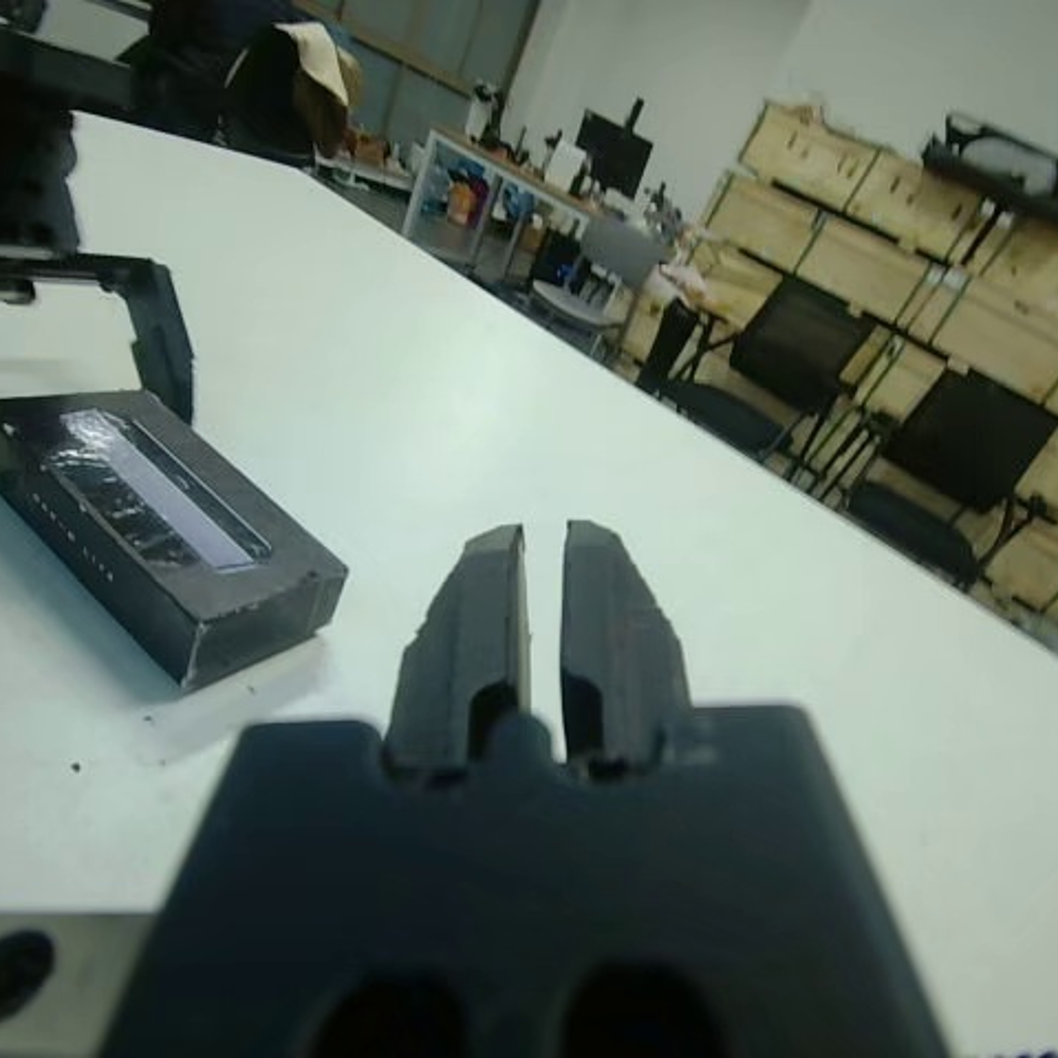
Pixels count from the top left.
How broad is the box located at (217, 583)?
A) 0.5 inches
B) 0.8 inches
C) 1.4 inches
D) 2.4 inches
D) 2.4 inches
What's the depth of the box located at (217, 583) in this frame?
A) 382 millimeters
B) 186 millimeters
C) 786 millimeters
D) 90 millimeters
B) 186 millimeters
